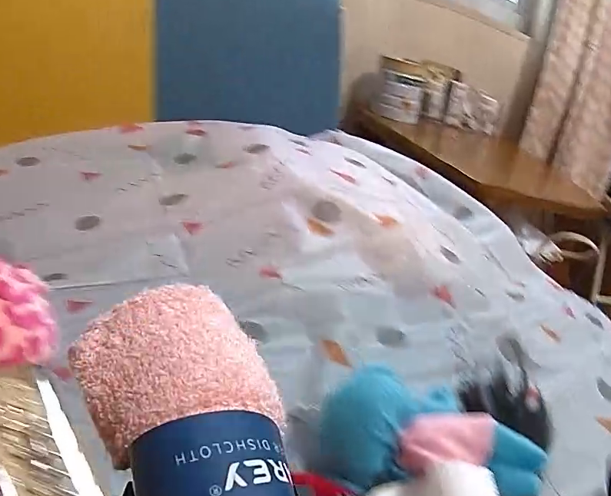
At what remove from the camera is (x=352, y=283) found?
46.3 cm

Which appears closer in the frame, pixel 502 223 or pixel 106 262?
pixel 106 262

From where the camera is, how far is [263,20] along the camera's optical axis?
0.840m

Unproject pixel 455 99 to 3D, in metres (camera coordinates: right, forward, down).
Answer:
(0.447, 1.306, -0.455)

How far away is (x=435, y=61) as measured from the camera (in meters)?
1.313

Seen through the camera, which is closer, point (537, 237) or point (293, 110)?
point (293, 110)

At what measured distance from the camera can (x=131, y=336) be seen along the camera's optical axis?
106mm

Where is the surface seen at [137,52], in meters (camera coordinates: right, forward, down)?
(-0.272, 0.759, -0.365)

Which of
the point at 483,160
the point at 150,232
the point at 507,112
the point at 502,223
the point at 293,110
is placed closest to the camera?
the point at 150,232

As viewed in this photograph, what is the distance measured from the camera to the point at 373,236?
0.517m

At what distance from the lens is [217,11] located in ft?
2.630

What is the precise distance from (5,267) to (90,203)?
0.304 meters

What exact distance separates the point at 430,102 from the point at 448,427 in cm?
117.9

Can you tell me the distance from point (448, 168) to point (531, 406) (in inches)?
25.75

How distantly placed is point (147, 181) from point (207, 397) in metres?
0.539

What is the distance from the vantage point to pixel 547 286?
2.062 ft

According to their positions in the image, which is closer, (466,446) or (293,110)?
(466,446)

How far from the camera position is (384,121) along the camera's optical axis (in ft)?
3.796

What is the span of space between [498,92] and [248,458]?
161.5 cm

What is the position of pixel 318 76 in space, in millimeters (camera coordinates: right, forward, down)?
(38, 912, -349)

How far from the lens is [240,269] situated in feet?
1.500

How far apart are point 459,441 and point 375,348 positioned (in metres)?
0.156

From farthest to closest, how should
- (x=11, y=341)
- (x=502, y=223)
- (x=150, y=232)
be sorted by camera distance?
1. (x=502, y=223)
2. (x=150, y=232)
3. (x=11, y=341)
